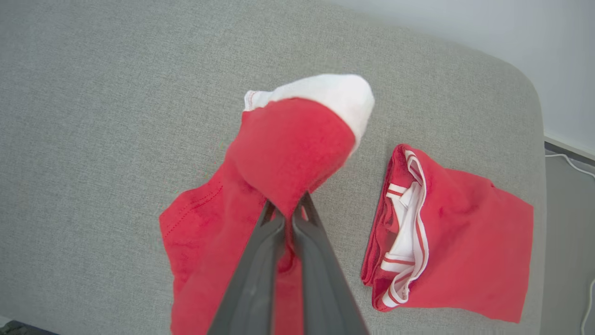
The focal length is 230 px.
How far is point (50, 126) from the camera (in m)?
0.227
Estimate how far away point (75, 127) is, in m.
0.230
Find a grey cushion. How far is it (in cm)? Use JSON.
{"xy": [116, 116], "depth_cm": 23.6}
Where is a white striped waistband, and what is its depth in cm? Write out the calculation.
Pixel: (420, 239)
Opposite edges: (401, 303), (412, 151)
Apparent size = √((412 − 401)² + (303 − 151)²) = 152 px
True size ≈ 14.2 cm
Depth = focal length × true size ÷ apparent size = 230 × 14.2 ÷ 152 = 21.5 cm
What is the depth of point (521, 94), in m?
0.348
